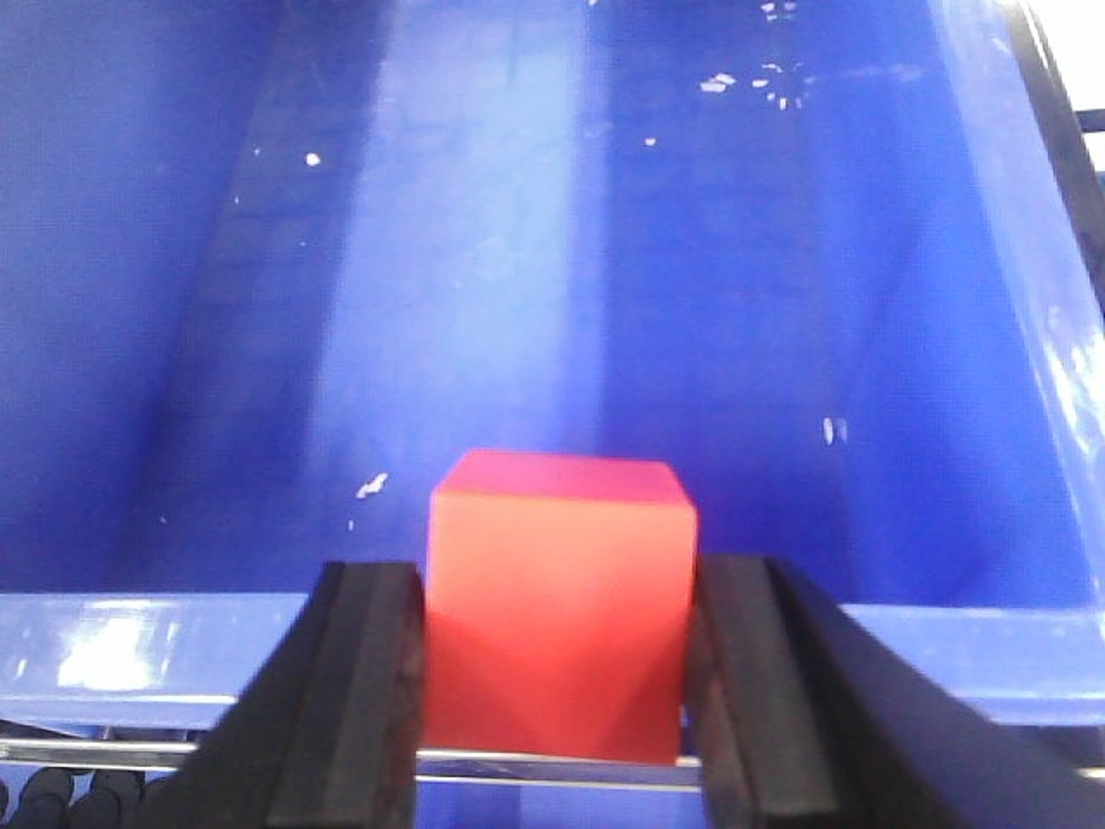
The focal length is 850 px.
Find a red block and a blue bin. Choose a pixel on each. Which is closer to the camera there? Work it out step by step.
Red block: pixel (563, 603), depth: about 10.2 cm
Blue bin: pixel (154, 636), depth: about 18.2 cm
Compare the depths: 10.2 < 18.2
Closer: red block
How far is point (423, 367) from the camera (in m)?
0.41
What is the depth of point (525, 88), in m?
0.50
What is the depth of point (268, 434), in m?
0.40
